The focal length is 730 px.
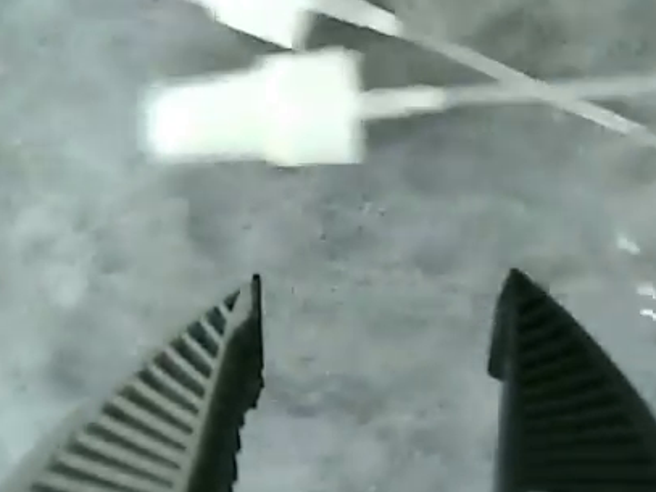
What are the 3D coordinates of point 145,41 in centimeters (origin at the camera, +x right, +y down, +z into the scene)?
(-3.7, -4.2, 14.9)

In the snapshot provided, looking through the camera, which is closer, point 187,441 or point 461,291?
point 187,441

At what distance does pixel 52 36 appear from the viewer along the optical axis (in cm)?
15.0

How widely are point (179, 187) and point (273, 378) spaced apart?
0.154 feet

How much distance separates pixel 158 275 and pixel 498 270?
0.241ft

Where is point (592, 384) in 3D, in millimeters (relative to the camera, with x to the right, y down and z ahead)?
(37, 19, 102)

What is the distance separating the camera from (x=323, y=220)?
0.508 feet

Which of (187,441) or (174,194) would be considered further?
(174,194)

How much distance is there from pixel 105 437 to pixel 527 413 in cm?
5.5

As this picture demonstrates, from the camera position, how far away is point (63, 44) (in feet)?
0.49

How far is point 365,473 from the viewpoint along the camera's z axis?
168 mm

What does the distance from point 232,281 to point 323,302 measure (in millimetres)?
20

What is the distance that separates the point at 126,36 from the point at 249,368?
0.246ft

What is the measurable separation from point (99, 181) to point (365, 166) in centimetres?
5.7

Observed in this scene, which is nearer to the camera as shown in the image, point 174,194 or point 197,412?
point 197,412

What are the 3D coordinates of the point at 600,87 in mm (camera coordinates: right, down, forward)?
(55, -32, 146)

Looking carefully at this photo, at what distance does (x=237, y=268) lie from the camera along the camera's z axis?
158 mm

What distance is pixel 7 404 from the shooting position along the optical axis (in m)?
0.17

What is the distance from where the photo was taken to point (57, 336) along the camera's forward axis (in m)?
0.16

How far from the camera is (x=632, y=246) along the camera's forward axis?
153mm

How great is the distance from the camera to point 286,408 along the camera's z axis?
165 mm
